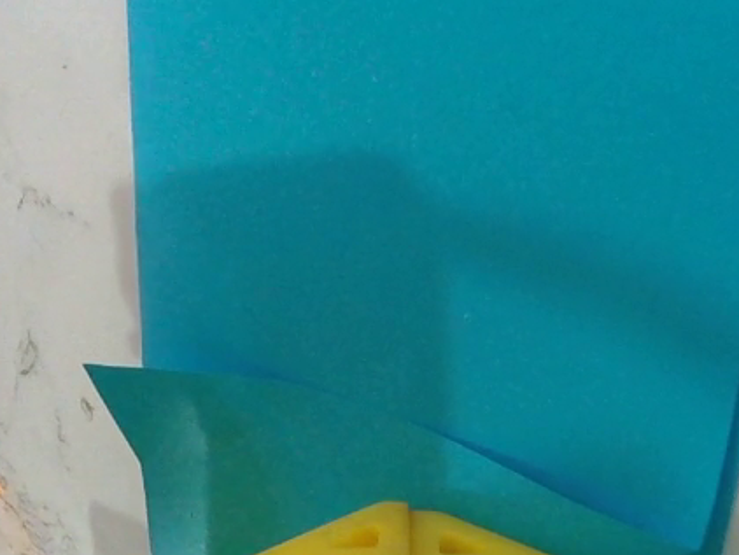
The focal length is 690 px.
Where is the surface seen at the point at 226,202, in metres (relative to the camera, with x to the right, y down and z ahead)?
(-0.022, -0.012, 0.109)

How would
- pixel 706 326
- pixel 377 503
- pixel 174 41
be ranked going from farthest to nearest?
pixel 174 41
pixel 377 503
pixel 706 326

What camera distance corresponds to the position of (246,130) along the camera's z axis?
0.10 m

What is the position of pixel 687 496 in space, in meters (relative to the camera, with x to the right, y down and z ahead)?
(0.033, 0.022, 0.068)

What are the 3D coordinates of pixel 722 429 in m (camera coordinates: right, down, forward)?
(0.035, 0.015, 0.065)

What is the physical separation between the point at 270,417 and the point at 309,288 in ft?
0.07

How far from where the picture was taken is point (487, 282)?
8.0cm

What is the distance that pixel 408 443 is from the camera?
0.09 m

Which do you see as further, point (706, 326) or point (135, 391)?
point (135, 391)

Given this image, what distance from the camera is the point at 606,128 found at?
0.07 m

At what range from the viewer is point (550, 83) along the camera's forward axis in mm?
72

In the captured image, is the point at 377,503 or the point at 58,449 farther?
the point at 58,449

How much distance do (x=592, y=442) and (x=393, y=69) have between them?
5.0 cm

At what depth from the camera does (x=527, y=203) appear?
7.6cm

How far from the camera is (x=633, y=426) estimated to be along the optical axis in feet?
0.23

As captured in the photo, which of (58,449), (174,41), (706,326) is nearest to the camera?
(706,326)

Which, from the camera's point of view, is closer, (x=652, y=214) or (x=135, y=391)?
(x=652, y=214)

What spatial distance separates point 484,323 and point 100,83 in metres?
0.09

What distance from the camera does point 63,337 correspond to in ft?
0.50

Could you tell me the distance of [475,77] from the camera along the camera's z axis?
77 millimetres

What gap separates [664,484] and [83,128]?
0.12 metres

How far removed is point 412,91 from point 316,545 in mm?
54

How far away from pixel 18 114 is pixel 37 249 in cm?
2.9
